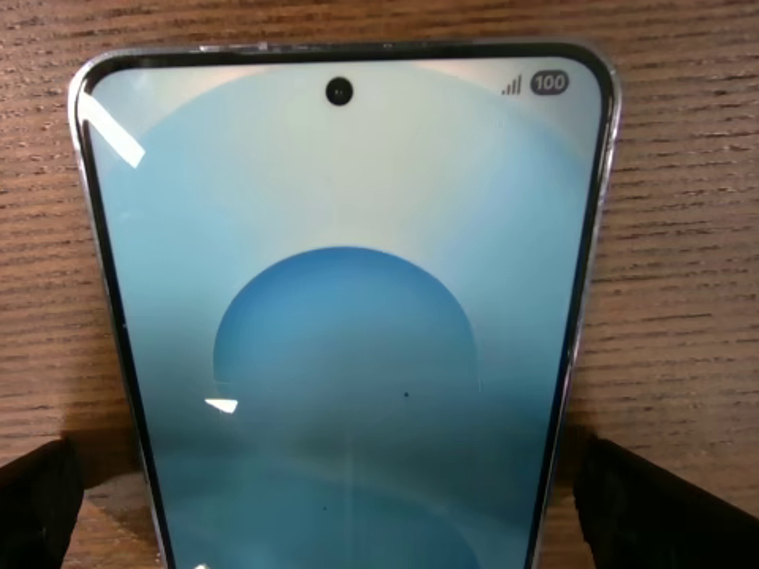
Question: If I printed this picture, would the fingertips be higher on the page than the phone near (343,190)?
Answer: no

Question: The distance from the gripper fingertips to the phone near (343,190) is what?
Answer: roughly 52mm

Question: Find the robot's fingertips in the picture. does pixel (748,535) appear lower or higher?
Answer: lower

